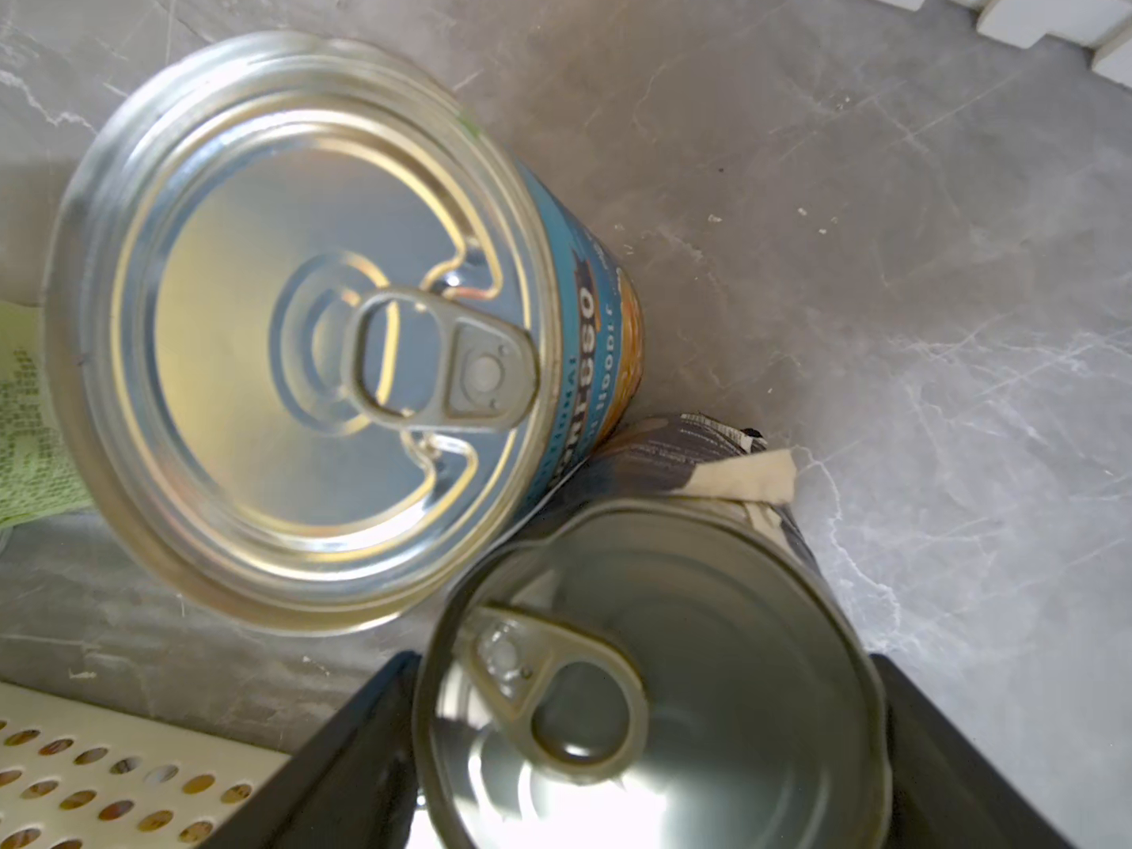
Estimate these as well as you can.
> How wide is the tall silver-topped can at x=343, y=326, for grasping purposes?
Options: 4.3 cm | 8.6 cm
8.6 cm
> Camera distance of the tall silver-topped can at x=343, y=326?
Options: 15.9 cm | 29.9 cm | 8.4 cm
8.4 cm
